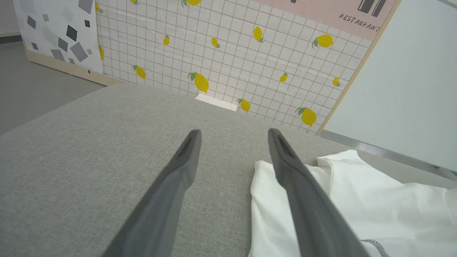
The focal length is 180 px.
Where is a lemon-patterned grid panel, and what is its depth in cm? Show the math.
Pixel: (221, 53)
Edges: (96, 15), (345, 84)
Apparent size = √((345 - 96)² + (84 - 15)²) = 258 px
Real size ≈ 124.6 cm
Distance = focal length · real size / apparent size = 180 · 124.6 / 258 = 86.9 cm
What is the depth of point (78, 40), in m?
0.915
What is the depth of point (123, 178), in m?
0.205
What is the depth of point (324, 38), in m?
0.731
